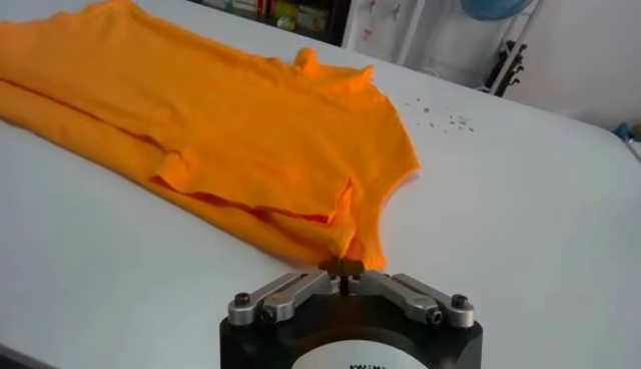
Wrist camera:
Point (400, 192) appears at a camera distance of 35.0 cm.
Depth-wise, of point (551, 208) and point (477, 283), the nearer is point (477, 283).
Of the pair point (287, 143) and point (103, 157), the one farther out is point (287, 143).
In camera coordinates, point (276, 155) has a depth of 35.0 cm.
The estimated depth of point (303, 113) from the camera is 42.5 cm.
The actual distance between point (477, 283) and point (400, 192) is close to 11.5 cm.
